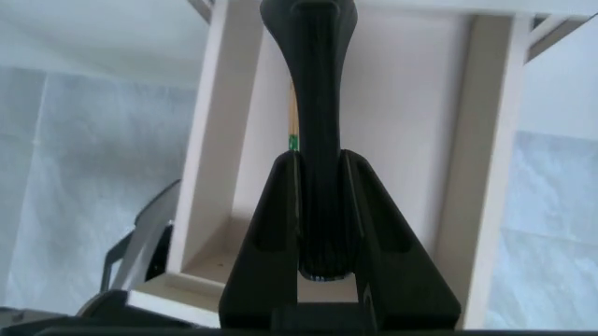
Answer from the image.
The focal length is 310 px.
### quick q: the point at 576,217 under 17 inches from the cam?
No.

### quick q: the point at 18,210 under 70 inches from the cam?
Yes.

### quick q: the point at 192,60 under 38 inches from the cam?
Yes.

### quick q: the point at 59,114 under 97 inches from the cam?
Yes.

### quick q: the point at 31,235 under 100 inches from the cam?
Yes.

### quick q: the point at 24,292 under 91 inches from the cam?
Yes.

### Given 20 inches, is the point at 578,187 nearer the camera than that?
No.

